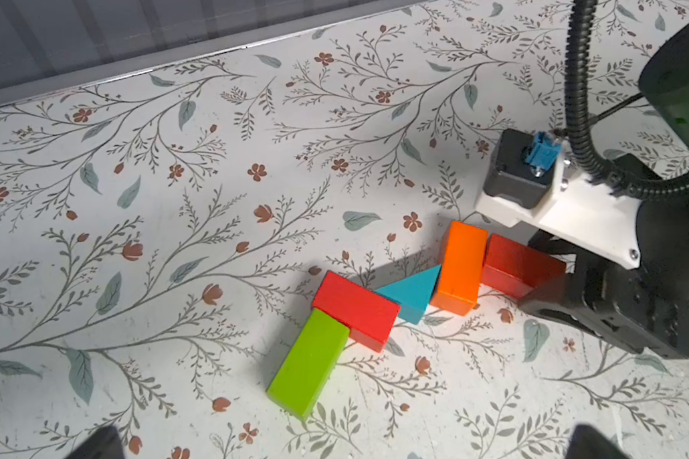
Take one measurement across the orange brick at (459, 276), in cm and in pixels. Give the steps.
Physical size: about 6.3 cm
Opposite edges: (451, 311), (471, 226)
Size in pixels = sqrt((471 - 451)^2 + (311 - 226)^2) = 87 px
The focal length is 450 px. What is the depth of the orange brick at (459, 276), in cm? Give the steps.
Depth = focal length * physical size / size in pixels = 450 * 6.3 / 87 = 32.6 cm
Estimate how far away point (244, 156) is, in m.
0.407
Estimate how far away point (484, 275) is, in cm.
34.8
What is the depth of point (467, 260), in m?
0.339
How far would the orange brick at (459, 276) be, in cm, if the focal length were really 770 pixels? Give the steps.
Depth = focal length * physical size / size in pixels = 770 * 6.3 / 87 = 55.8 cm
